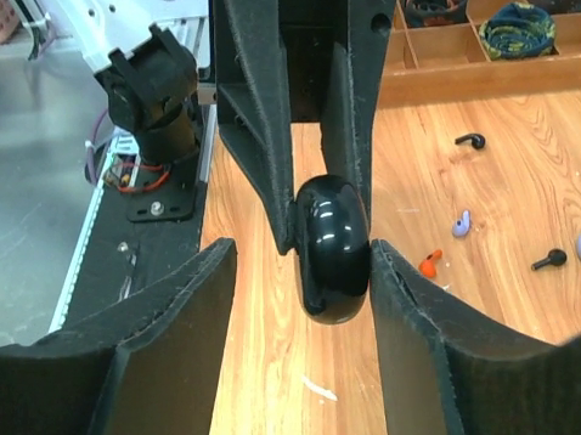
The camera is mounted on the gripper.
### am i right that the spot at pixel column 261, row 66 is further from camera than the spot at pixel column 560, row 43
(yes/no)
no

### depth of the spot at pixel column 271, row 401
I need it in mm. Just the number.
382

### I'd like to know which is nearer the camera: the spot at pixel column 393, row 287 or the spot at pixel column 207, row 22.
spot at pixel column 393, row 287

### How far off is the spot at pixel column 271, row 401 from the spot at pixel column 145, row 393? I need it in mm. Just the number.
329

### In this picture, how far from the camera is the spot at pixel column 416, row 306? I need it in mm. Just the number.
92

